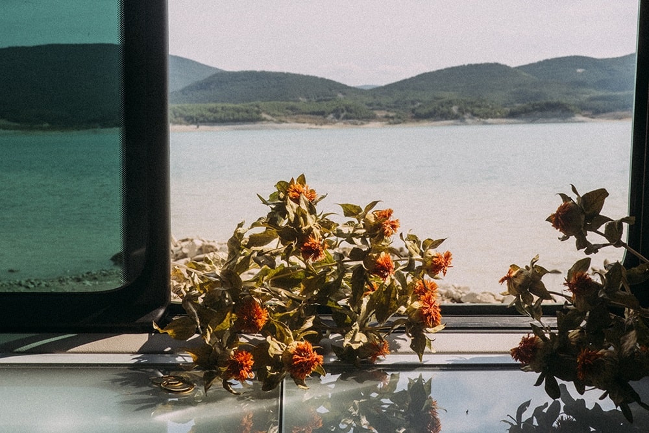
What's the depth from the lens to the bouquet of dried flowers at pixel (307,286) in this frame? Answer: 85.5 centimeters.
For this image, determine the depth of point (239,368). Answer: 82.9 centimeters.
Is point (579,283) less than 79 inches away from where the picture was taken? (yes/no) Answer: Yes.
